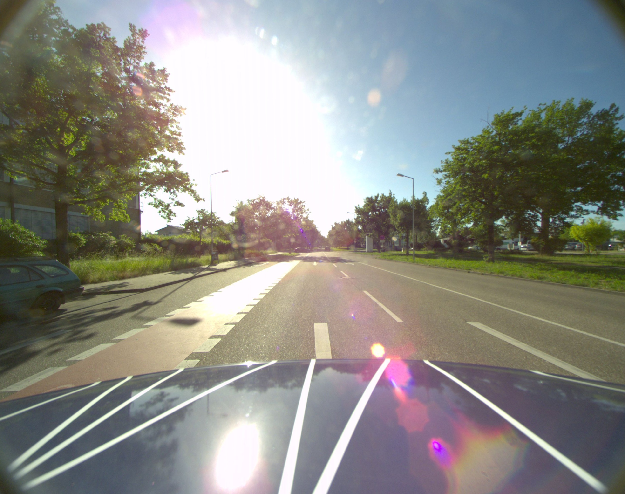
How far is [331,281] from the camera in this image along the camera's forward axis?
403 inches

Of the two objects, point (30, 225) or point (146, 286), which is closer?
point (146, 286)

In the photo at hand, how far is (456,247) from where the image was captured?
33021 millimetres

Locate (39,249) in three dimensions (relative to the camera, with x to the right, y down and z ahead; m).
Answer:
(-13.71, 0.00, 10.98)

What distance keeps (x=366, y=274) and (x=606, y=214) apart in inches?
650

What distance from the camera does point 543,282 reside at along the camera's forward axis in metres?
9.50

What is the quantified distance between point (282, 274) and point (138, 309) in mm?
7590

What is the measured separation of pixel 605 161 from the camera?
14403mm

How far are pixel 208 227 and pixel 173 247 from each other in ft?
22.4

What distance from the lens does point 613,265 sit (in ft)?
45.1

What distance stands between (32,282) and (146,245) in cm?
2079

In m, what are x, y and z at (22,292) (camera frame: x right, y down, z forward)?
(-6.76, 0.99, 5.08)

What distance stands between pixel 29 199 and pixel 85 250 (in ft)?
15.1

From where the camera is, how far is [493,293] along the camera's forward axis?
7842mm

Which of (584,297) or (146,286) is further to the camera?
(146,286)

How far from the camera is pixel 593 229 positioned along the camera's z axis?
24425 millimetres

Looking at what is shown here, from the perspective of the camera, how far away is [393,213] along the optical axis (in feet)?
91.6

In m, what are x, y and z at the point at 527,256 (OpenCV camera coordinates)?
(19.91, 0.69, 20.46)

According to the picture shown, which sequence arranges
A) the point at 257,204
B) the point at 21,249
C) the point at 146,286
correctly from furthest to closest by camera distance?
the point at 257,204
the point at 21,249
the point at 146,286

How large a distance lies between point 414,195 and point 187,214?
22834 millimetres

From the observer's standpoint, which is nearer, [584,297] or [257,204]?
[584,297]

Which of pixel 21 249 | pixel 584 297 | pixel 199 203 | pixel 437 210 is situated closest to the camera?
pixel 584 297

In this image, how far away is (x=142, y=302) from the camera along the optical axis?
7.45 metres
